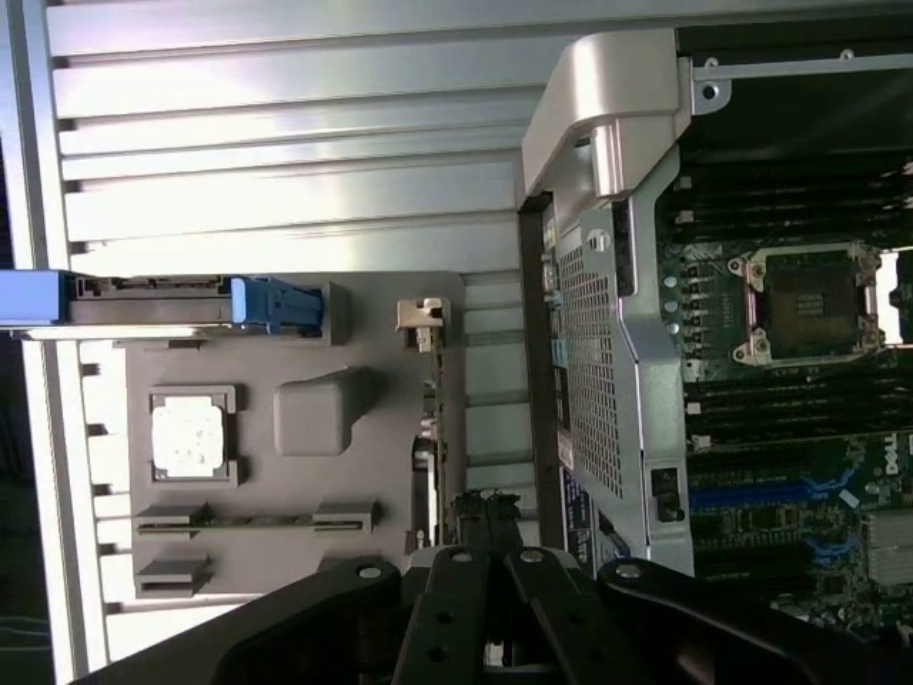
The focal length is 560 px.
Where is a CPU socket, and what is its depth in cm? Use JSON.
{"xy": [809, 296], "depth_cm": 35.0}
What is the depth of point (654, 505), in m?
0.20
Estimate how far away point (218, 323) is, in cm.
21.3
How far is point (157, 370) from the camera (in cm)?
35.8
